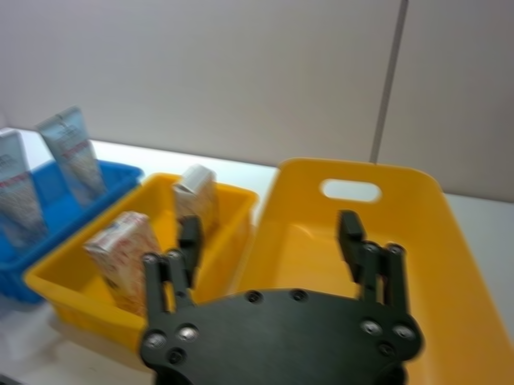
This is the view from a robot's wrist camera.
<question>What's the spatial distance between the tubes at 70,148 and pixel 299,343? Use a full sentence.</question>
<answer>Between the tubes at 70,148 and pixel 299,343, the distance is 0.461 meters.</answer>
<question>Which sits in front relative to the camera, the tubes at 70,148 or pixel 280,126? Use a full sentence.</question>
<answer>Of the two, the tubes at 70,148 and pixel 280,126, the one nearest the camera is the tubes at 70,148.</answer>
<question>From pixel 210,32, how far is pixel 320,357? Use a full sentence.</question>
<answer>The real-world distance between pixel 210,32 and pixel 320,357 is approximately 0.587 meters.</answer>
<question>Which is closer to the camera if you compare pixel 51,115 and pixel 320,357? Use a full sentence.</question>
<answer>Out of pixel 51,115 and pixel 320,357, closest to the camera is pixel 320,357.</answer>
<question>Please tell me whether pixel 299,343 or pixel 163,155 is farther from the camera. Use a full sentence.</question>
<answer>Between pixel 163,155 and pixel 299,343, the one that lies farther from the camera is pixel 163,155.</answer>
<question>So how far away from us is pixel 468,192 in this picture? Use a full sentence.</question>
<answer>From the lens, pixel 468,192 is about 0.573 meters away.</answer>
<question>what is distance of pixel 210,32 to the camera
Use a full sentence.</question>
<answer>In camera coordinates, pixel 210,32 has a depth of 0.566 meters.</answer>
